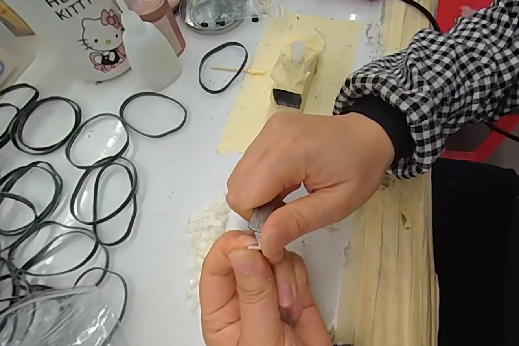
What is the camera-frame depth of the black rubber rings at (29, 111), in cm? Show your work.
Edges: (12, 125), (79, 125)
Physical span across the line of sight ≈ 6.6 cm
Span in the image = 79 - 12 = 67 px
Focal length ≈ 310 px
Depth = focal length * physical span / span in the image = 310 * 6.6 / 67 = 30.5 cm
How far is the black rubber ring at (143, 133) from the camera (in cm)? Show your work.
Edges: (118, 114), (187, 114)
Physical span across the line of sight ≈ 7.0 cm
Span in the image = 187 - 118 = 69 px
Depth = focal length * physical span / span in the image = 310 * 7.0 / 69 = 31.4 cm
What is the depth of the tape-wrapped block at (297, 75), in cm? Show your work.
Edges: (307, 30), (281, 107)
Physical span across the line of sight ≈ 8.2 cm
Span in the image = sqrt((307 - 281)^2 + (107 - 30)^2) = 81 px
Depth = focal length * physical span / span in the image = 310 * 8.2 / 81 = 31.4 cm
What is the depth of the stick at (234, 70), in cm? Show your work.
Edges: (210, 68), (265, 73)
Physical span across the line of sight ≈ 6.0 cm
Span in the image = sqrt((265 - 210)^2 + (73 - 68)^2) = 55 px
Depth = focal length * physical span / span in the image = 310 * 6.0 / 55 = 33.8 cm
